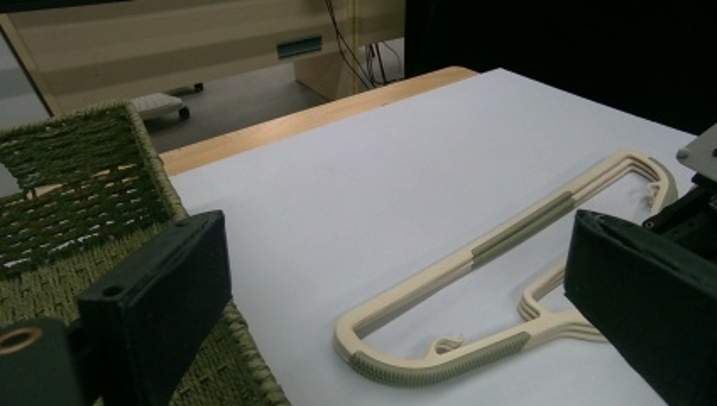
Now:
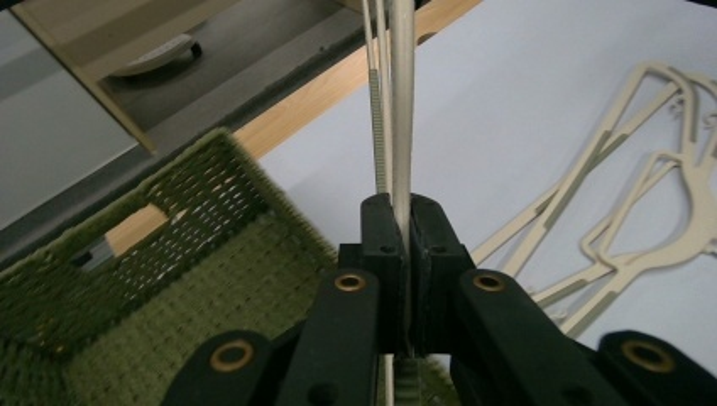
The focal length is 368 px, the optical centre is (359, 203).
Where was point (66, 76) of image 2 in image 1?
[36, 100]
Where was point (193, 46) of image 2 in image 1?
[182, 109]
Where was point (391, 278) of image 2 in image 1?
on the gripper
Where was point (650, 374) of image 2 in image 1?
on the gripper
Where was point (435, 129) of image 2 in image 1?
[377, 175]
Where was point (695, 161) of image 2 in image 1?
hidden
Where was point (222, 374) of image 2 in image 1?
on the gripper
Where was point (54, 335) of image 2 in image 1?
out of view
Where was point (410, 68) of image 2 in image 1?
moved
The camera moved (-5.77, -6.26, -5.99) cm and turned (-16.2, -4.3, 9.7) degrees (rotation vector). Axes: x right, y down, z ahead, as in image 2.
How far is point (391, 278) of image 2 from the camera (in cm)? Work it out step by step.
Same point in image 1: it moves with the camera, so can't triangulate
Depth by eye ≈ 8.0 cm
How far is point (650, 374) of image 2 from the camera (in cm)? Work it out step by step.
Same point in image 1: it moves with the camera, so can't triangulate
Depth by eye ≈ 5.2 cm
